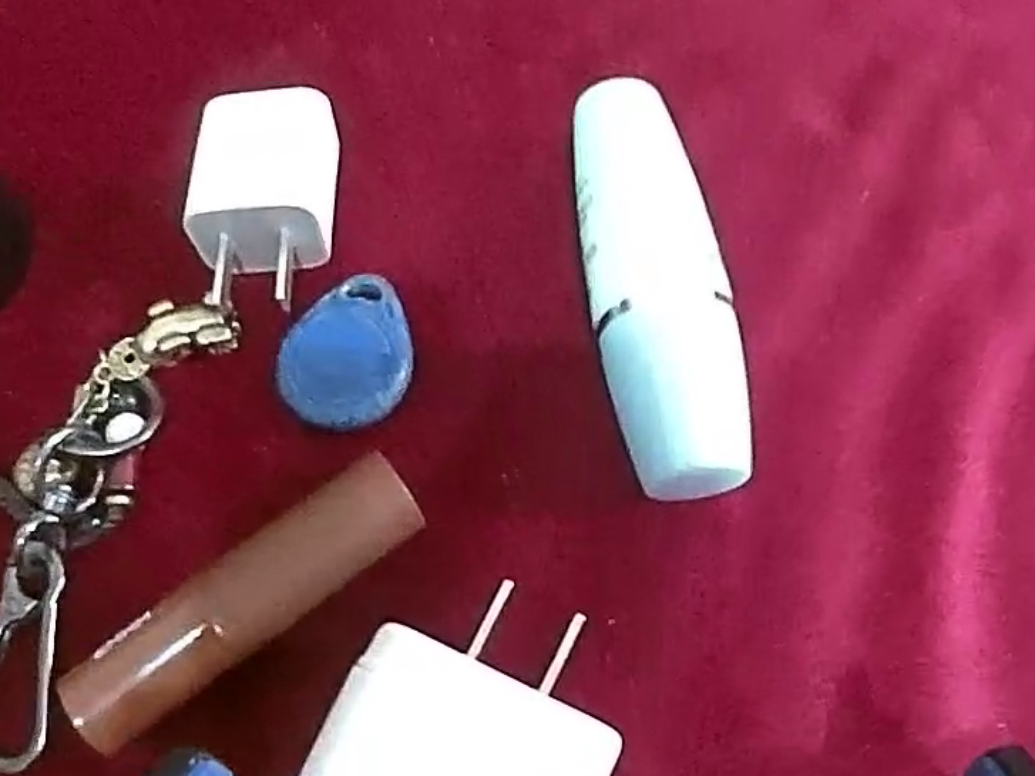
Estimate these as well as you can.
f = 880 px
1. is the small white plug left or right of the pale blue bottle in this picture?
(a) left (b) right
(a)
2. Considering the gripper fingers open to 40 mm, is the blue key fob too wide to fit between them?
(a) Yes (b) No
(b)
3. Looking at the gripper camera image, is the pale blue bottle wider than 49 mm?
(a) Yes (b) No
(b)
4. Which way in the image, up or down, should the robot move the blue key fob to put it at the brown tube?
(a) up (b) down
(b)
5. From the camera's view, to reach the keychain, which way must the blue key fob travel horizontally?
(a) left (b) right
(a)
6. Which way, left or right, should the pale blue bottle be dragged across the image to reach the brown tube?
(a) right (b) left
(b)
